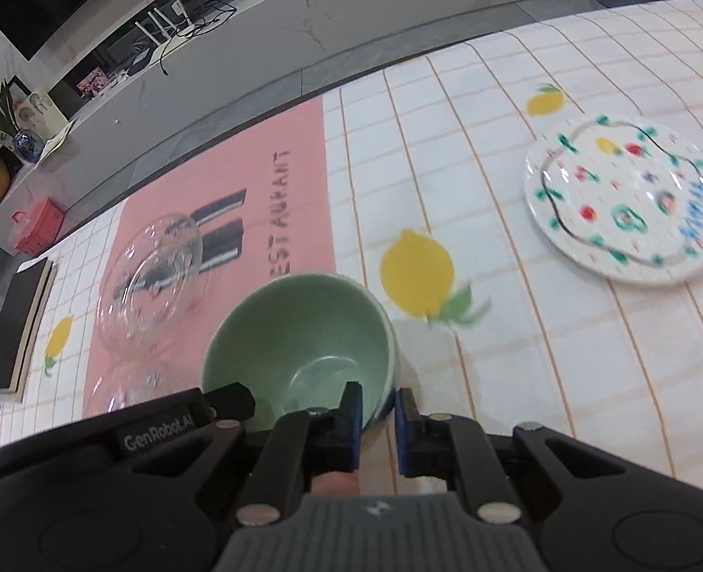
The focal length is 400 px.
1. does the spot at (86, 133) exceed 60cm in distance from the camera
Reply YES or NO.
YES
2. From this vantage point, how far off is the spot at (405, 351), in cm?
24.4cm
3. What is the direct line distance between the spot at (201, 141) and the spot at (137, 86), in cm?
36.5cm
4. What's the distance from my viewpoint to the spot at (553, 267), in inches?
9.1in
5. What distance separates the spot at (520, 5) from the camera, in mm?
1093mm
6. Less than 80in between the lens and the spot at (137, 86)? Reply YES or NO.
YES
